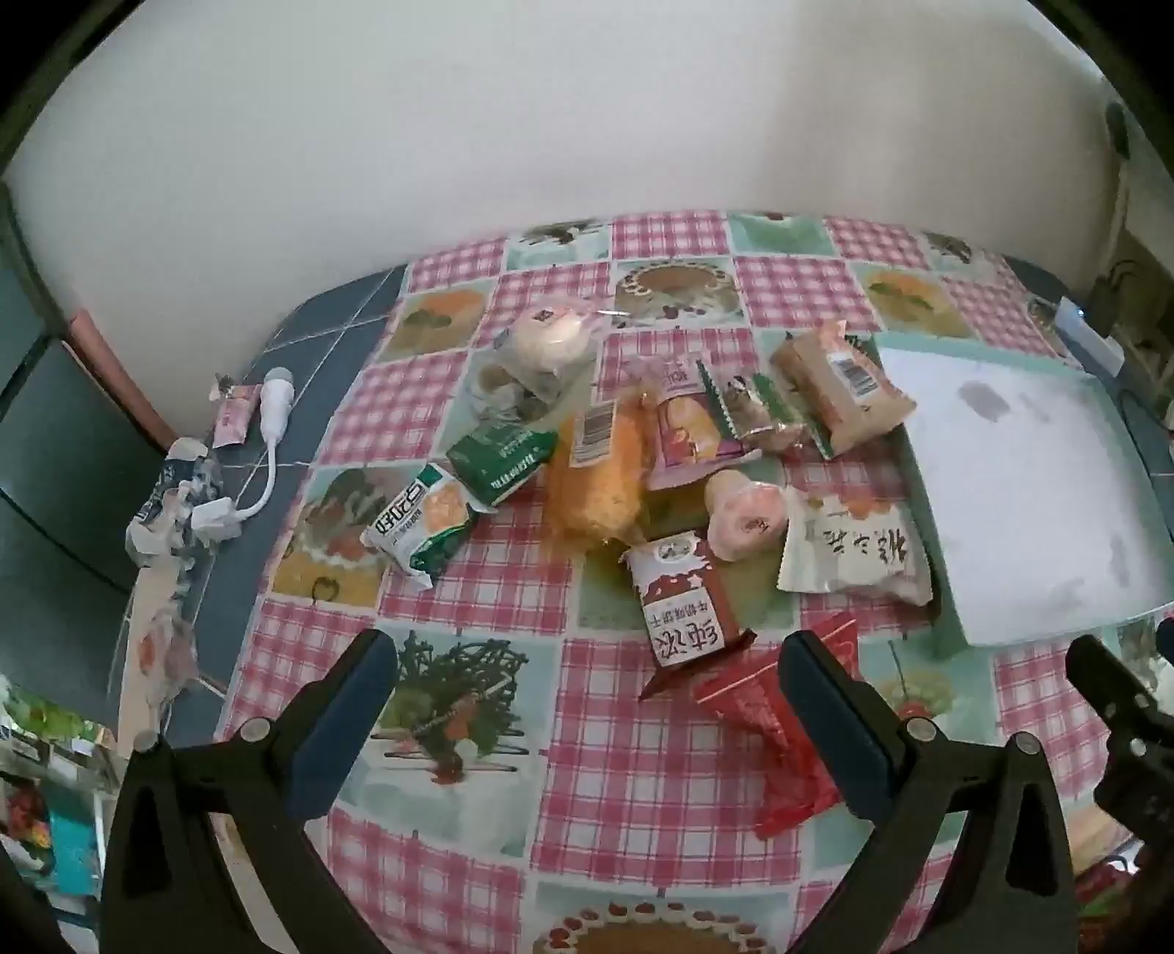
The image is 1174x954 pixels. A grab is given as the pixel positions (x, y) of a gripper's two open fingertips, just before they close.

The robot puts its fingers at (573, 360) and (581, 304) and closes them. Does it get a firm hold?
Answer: No

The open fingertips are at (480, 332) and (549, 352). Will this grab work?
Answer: No

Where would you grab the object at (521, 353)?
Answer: [[523, 396], [599, 329]]

